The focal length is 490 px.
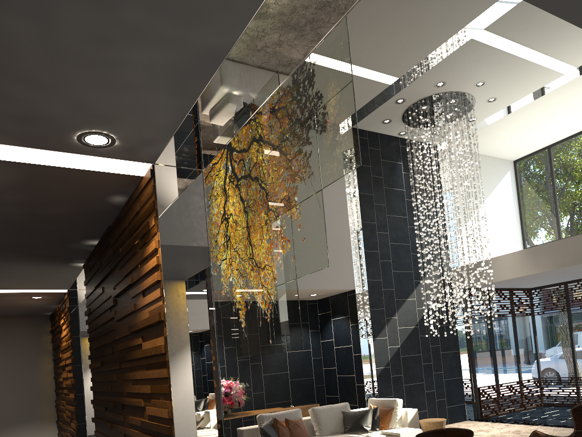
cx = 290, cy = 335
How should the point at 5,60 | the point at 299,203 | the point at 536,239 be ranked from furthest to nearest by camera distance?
the point at 536,239 → the point at 299,203 → the point at 5,60

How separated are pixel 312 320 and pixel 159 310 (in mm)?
7299

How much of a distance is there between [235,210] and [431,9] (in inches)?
162

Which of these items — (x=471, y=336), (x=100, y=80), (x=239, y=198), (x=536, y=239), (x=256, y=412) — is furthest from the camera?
(x=536, y=239)

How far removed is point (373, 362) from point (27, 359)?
20.5 ft

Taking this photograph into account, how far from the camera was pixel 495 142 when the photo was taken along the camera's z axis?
10.7 m

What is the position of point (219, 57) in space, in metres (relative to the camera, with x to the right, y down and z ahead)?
(-0.28, -1.11, 1.95)

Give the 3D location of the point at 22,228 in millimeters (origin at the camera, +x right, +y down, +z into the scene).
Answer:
(-2111, -847, 3852)

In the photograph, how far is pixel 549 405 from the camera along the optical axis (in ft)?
37.4

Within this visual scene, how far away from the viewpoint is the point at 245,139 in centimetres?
456

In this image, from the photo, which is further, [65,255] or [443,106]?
[443,106]

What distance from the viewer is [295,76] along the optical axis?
3.77 metres

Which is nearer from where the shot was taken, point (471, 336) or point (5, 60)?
point (5, 60)

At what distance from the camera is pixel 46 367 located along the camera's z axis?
8.89 metres

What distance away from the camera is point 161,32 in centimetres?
178

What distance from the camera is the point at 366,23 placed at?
650 centimetres

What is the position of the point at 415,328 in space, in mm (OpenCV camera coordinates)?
(2477, -166, 9776)

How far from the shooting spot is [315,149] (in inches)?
141

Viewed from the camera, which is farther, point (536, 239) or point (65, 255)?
point (536, 239)

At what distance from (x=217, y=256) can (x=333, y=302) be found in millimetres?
4732

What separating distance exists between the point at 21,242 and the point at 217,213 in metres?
1.90

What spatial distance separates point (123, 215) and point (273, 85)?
176 centimetres

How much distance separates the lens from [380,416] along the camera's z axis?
742cm
